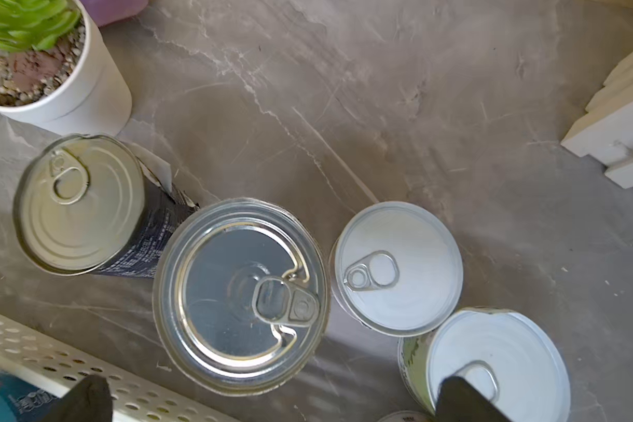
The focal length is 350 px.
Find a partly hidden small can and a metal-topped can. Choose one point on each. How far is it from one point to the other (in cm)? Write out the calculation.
Partly hidden small can: at (98, 215), depth: about 19.0 cm
Metal-topped can: at (241, 287), depth: about 17.4 cm
Difference across the image: about 8.5 cm
Depth difference = 19.0 - 17.4 = 1.6 cm
Straight-line distance = sqrt(difference across the image^2 + depth difference^2) = sqrt(8.5^2 + 1.6^2) = 8.6 cm
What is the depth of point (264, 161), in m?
0.303
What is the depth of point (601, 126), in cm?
24.9
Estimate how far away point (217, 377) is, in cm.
16.4
